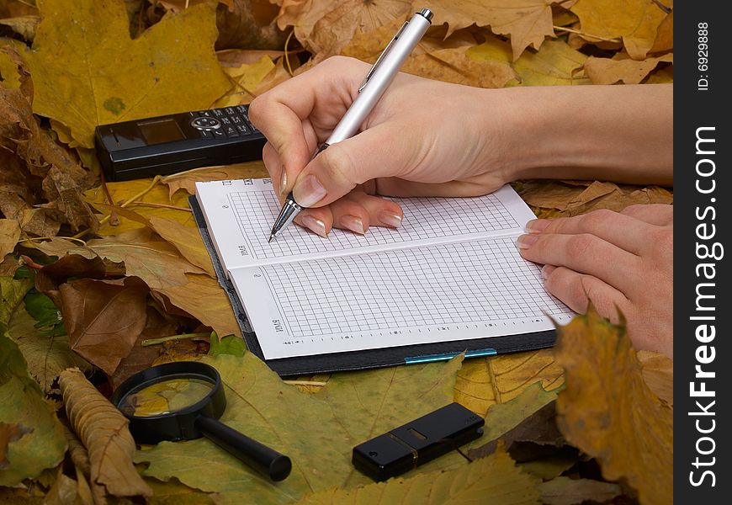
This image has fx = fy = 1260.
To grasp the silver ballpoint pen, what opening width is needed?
1.0cm

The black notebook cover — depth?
54.6cm

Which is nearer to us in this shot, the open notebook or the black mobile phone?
The open notebook

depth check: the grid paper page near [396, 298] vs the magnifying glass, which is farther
The grid paper page

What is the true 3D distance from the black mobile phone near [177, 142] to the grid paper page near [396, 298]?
18.2cm

